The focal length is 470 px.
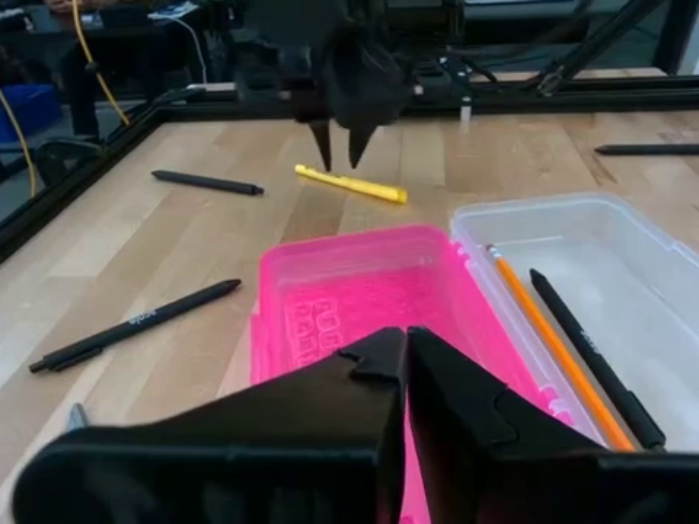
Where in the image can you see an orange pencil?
[559,351]

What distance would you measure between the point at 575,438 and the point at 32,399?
1.033 feet

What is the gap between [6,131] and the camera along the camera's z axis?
267.3 centimetres

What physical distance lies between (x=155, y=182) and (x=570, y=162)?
17.21 inches

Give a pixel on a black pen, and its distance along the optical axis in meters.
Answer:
(596, 357), 0.270 meters

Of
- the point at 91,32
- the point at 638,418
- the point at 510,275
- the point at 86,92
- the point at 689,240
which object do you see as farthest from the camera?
the point at 86,92

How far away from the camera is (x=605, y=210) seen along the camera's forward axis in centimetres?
35.1

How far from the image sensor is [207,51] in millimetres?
1903

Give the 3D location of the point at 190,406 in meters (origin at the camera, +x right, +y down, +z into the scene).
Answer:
(-0.092, 0.083, 0.269)

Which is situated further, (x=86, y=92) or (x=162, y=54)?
(x=86, y=92)

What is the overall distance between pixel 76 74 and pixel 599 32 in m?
2.211

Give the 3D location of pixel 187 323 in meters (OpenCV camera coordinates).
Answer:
(-0.113, 0.043, 0.326)

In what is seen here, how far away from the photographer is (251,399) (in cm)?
5.7

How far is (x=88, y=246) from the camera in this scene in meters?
0.413

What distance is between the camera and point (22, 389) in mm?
285

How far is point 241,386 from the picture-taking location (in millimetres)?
280

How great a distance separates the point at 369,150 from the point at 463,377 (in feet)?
1.571

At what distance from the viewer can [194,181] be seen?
0.494 metres

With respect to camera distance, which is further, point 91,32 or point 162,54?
point 162,54
